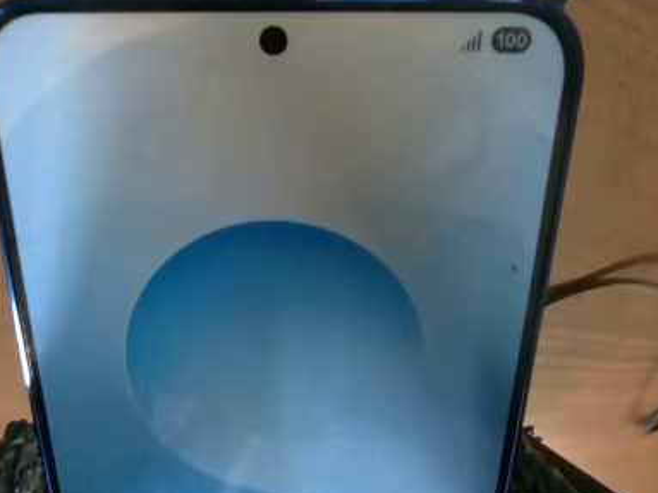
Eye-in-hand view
Specify the displacement of the fingertips to the phone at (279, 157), resolved along the gripper's left-right, up-down and forward-back axes. Answer in millimetres. Roughly is fine.

Left 0 mm / up 53 mm / back 0 mm.

